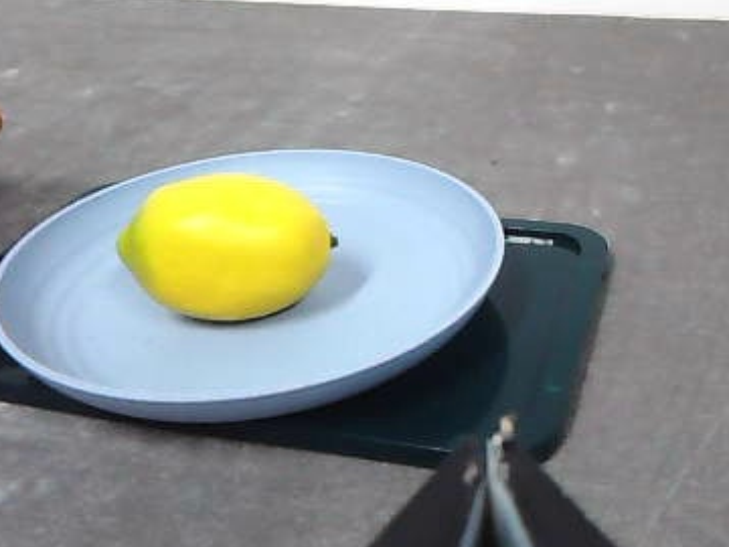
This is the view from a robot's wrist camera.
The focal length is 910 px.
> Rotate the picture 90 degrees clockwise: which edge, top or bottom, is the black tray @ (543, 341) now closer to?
bottom
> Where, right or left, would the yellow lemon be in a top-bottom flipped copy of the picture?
left
